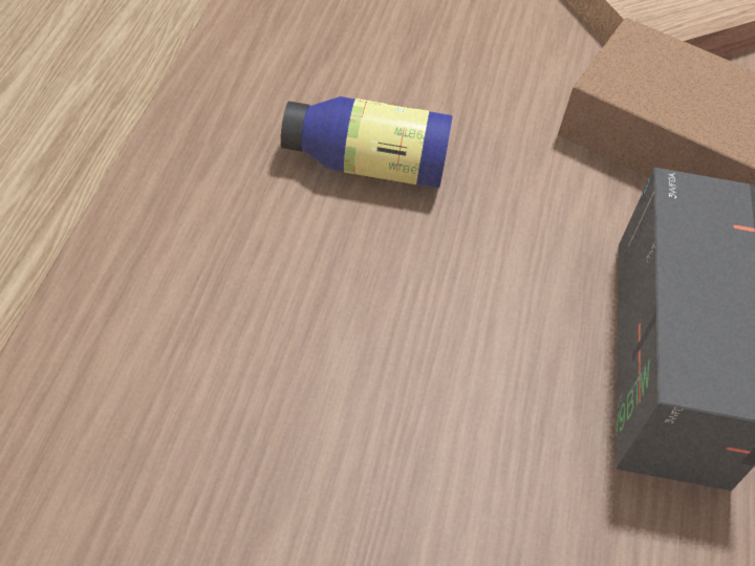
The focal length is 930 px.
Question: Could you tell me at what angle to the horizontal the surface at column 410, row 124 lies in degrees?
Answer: About 11 degrees

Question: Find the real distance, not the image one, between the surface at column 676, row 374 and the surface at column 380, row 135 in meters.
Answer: About 0.228 meters

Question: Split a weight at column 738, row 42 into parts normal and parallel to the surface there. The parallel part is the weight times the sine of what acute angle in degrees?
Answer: About 90 degrees

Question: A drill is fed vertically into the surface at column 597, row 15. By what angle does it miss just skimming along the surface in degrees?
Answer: About 0 degrees

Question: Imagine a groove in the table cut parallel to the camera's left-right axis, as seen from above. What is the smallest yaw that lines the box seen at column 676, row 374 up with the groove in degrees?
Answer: About 80 degrees

